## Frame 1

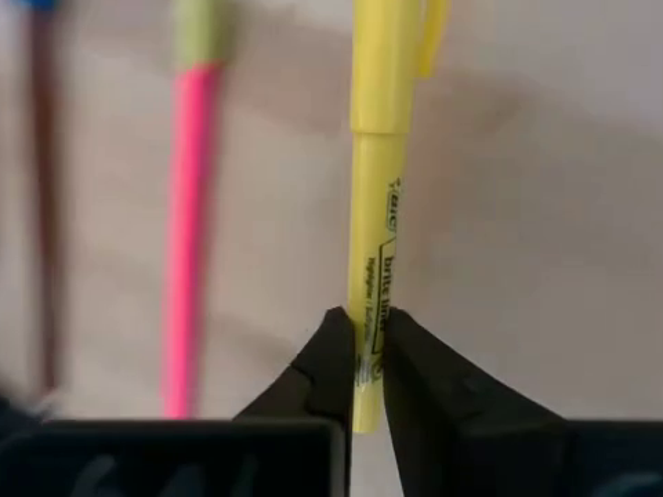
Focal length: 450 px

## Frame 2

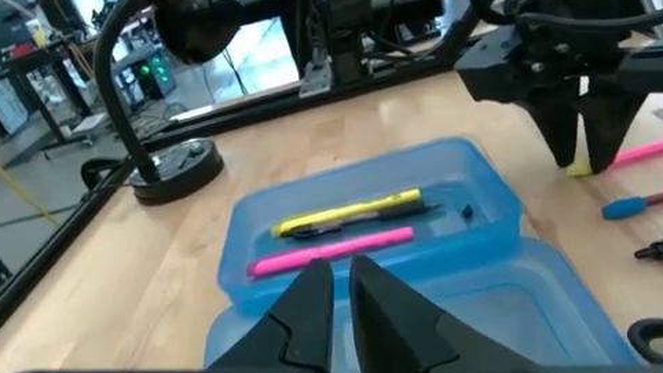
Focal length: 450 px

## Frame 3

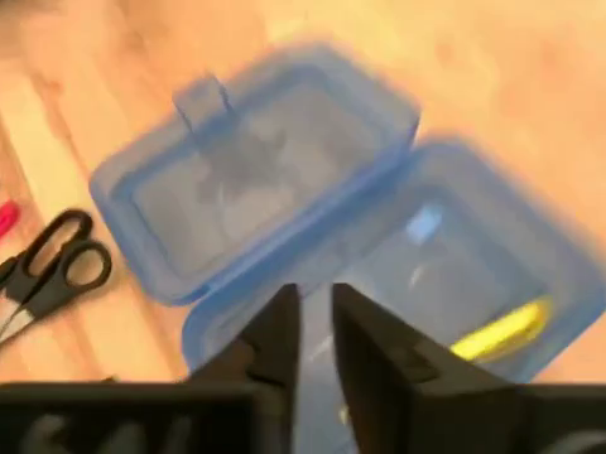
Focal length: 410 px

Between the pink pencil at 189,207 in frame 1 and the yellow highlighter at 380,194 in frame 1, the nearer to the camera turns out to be the yellow highlighter.
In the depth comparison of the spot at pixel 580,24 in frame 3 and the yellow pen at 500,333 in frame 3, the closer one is the yellow pen at 500,333 in frame 3.
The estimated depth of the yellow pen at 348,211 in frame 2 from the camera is 39.5 cm.
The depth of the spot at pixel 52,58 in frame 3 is 36.4 cm.
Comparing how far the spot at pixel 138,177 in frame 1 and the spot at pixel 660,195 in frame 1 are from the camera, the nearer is the spot at pixel 660,195 in frame 1.
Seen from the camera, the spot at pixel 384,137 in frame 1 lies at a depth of 8.3 cm.
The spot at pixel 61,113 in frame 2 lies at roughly 415.5 cm from the camera.
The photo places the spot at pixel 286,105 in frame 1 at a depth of 12.4 cm.
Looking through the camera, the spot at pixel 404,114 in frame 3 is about 32.1 cm away.
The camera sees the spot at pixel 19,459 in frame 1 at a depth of 3.5 cm.
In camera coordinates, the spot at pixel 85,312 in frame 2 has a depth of 40.1 cm.
